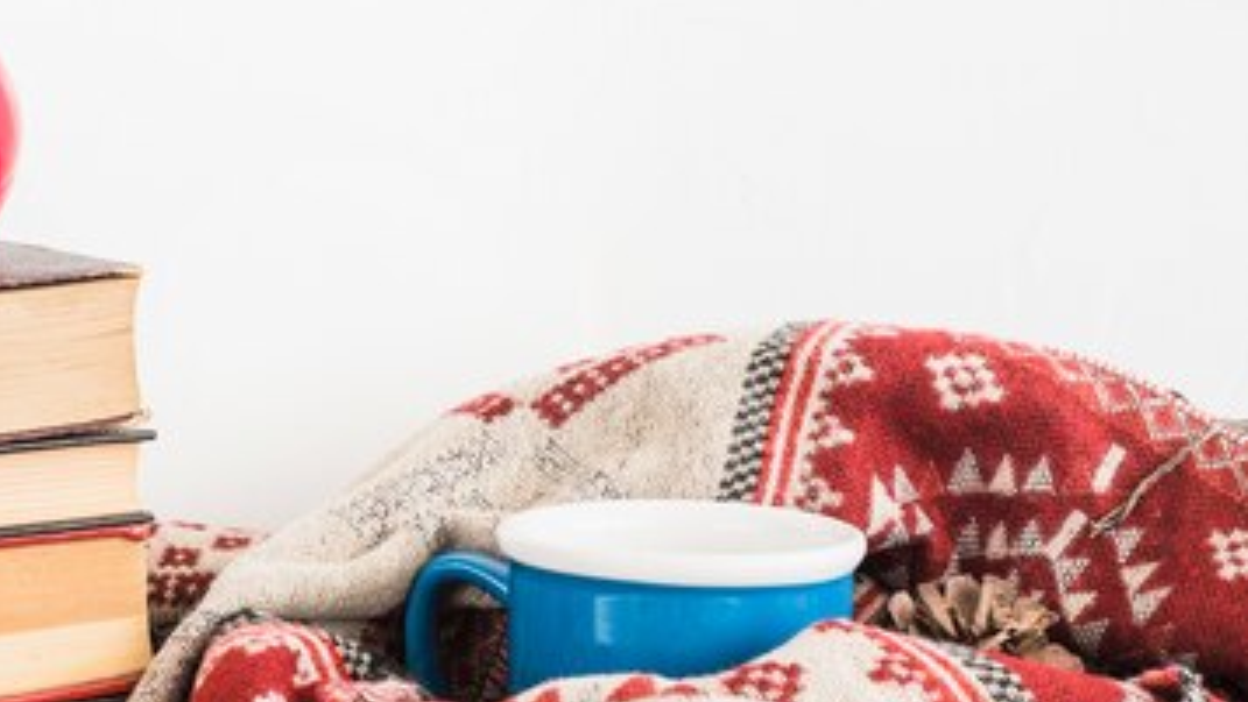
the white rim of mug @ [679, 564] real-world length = 0.1 meters
